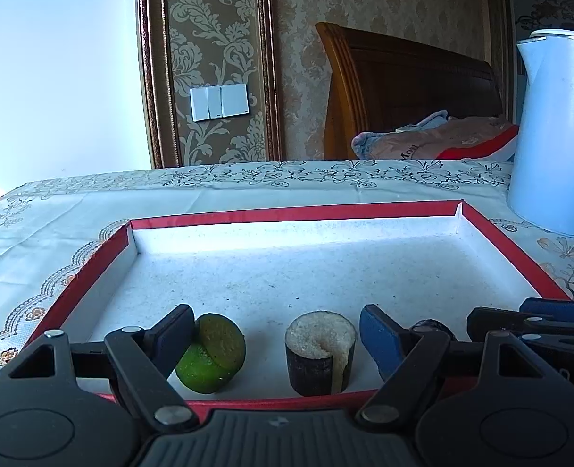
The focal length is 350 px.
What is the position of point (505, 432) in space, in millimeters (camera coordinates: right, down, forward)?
(41, 37, 49)

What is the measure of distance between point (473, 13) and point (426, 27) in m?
0.81

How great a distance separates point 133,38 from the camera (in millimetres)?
725

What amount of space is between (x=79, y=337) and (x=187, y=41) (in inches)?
32.65

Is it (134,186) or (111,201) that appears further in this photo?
(134,186)

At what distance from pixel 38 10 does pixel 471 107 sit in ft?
6.85

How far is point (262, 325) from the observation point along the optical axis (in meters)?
0.22

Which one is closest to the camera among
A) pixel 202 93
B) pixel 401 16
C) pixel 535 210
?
pixel 535 210

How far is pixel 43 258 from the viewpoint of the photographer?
0.31m

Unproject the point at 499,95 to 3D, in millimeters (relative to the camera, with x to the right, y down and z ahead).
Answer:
(1625, -1038, 2189)

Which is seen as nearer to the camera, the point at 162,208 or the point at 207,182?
the point at 162,208

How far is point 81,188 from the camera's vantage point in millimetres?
534

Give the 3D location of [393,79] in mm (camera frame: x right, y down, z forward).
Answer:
(427, -610, 1273)

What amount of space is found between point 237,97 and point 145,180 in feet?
1.62

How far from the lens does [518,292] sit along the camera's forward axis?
8.64 inches

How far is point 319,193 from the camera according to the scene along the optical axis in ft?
1.45

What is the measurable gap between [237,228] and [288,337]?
158 mm

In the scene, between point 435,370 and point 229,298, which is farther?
point 229,298

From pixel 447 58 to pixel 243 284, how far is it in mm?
1905

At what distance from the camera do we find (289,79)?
3.595 feet

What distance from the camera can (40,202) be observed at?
0.48 m

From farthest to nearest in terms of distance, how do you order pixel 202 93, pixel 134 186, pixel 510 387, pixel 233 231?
1. pixel 202 93
2. pixel 134 186
3. pixel 233 231
4. pixel 510 387

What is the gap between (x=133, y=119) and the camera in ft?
2.64
